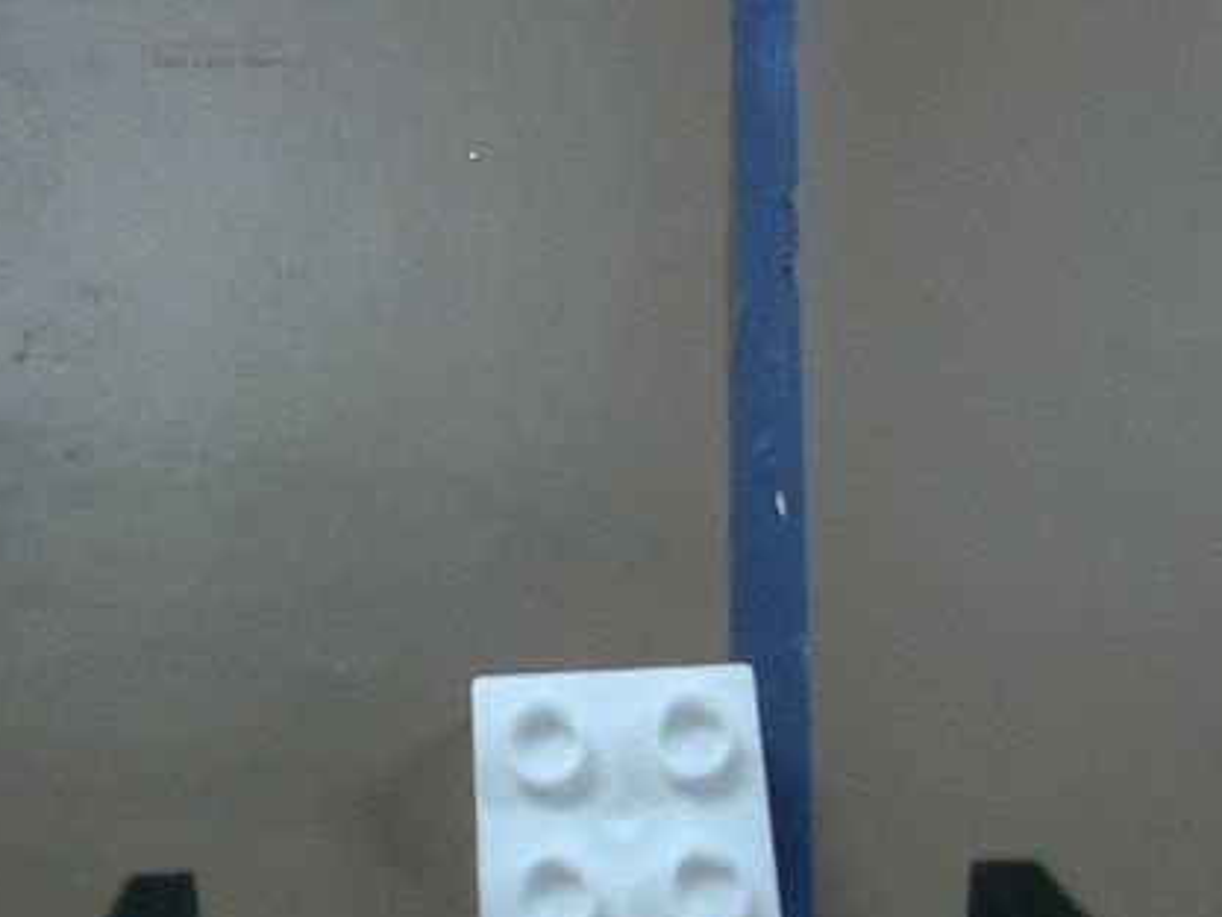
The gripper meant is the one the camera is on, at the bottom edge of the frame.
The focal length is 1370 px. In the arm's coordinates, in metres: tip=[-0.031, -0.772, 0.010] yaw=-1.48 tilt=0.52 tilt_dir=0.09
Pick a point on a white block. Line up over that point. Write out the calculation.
White block: at (624, 803)
Spot straight below the gripper: (576, 912)
Gap right in the image ~ 0.004 m
Gap up in the image ~ 0.010 m
Image right, in the arm's axes = (cos(yaw), sin(yaw)) = (cos(-1.48), sin(-1.48)) = (0.091, -0.996)
Image up, in the arm's axes = (-sin(yaw), cos(yaw)) = (0.996, 0.091)
Move = gap right * image right + gap up * image up = 0.004 * (0.091, -0.996) + 0.010 * (0.996, 0.091) = (0.010, -0.003) m
Goal = tip + move = (-0.031, -0.772) + (0.010, -0.003) = (-0.021, -0.775) m
Length of the move = sqrt(0.010**2 + (-0.003)**2) = 0.010 m
Lined up to begin with (within 0.02 m)? 0.010 < 0.02, so yes
